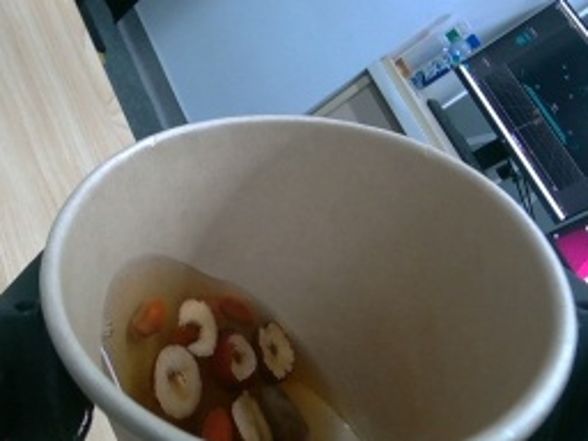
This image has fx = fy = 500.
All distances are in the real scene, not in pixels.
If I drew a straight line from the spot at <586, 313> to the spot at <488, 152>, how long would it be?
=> 185.3 cm.
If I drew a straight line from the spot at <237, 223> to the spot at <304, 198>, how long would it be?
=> 1.7 cm.
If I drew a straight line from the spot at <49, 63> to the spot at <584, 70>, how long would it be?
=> 158.6 cm.
